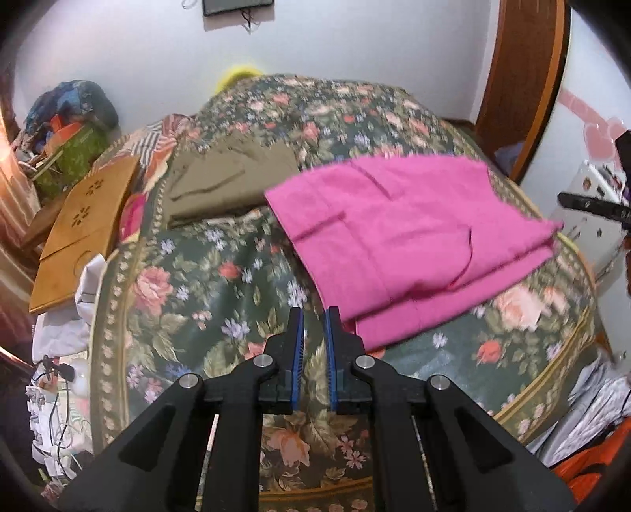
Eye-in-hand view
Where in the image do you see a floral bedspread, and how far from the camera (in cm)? (221, 299), 22.5cm
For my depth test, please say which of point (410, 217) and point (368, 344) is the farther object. point (410, 217)
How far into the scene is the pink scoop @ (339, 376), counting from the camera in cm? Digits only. Not found.
